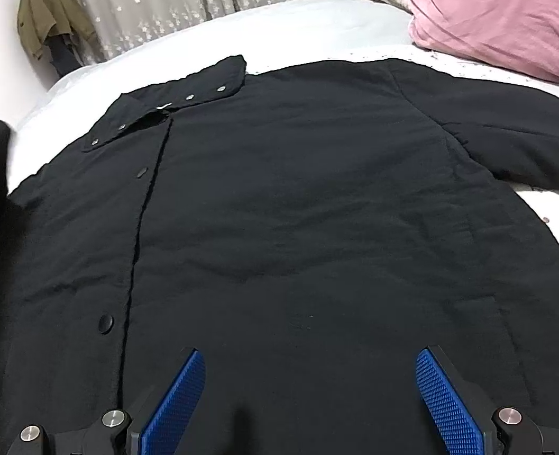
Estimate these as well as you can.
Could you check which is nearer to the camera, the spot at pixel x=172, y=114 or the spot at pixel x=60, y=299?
spot at pixel x=60, y=299
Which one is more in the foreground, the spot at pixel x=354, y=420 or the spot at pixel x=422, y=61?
spot at pixel x=354, y=420
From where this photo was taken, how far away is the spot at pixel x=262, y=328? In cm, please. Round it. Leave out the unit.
16
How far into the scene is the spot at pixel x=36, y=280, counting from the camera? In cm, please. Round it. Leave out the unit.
23
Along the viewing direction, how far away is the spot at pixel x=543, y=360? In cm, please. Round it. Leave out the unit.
11
